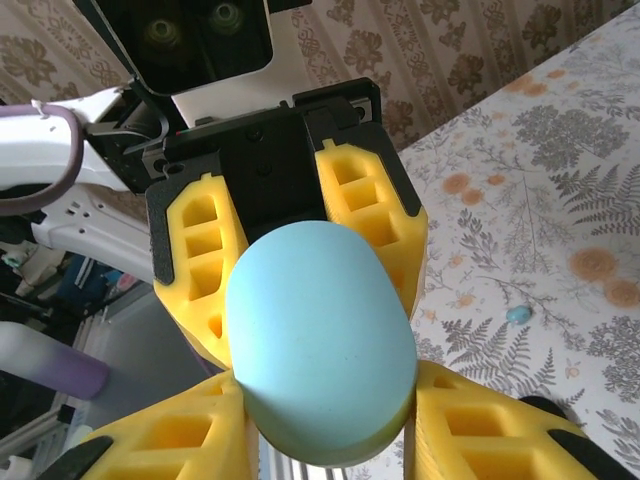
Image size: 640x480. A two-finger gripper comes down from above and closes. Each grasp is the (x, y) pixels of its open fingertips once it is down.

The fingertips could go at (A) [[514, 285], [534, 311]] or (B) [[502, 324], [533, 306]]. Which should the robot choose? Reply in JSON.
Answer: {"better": "B", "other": "finger_hits_object"}

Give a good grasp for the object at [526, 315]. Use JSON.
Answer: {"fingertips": [[510, 304], [529, 331]]}

